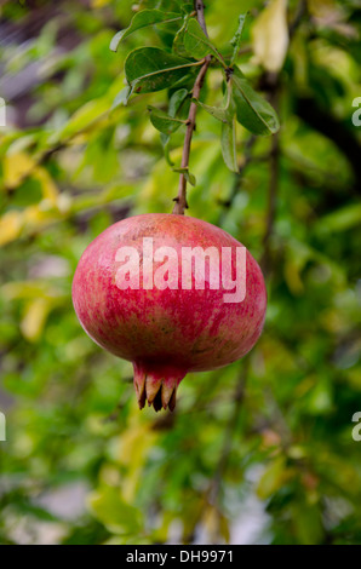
Operator: quick check: the green leaf at pixel (x=154, y=69) or the yellow leaf at pixel (x=274, y=478) closer to cam? Use a full sentence.
Robot: Looking at the green leaf at pixel (x=154, y=69) and the yellow leaf at pixel (x=274, y=478), the camera sits closer to the green leaf.
Operator: How wide is the ripe pomegranate at pixel (x=167, y=300) from the gripper's point of view? Use a full sentence.
Robot: The ripe pomegranate at pixel (x=167, y=300) has a width of 7.8 cm.
Operator: how far apart the green leaf at pixel (x=154, y=69) and the pomegranate calyx at pixel (x=156, y=385)
Use a full sentence.
Robot: The distance from the green leaf at pixel (x=154, y=69) to the pomegranate calyx at pixel (x=156, y=385) is 13.8 cm.
Operator: how far apart the yellow leaf at pixel (x=274, y=478) and the ripe pomegranate at pixel (x=167, y=300)
Use a full sentence.
Robot: A string stretched from the yellow leaf at pixel (x=274, y=478) to the ripe pomegranate at pixel (x=167, y=300) would measure 35.8 cm.
Operator: 5 cm: is the pomegranate calyx wider than that? Write 1 for yes and 0 for no.
Robot: 0
Operator: What depth does the camera see the ripe pomegranate at pixel (x=167, y=300) at? Use a full sentence.
Robot: The ripe pomegranate at pixel (x=167, y=300) has a depth from the camera of 34.0 cm.
Operator: To grasp the green leaf at pixel (x=154, y=69), what opening width is needed? Use a full sentence.
Robot: The width across the green leaf at pixel (x=154, y=69) works out to 1.9 cm.
Operator: Give your best guess for how wide the yellow leaf at pixel (x=274, y=478) is. Use a full sentence.
Robot: The yellow leaf at pixel (x=274, y=478) has a width of 1.7 cm.
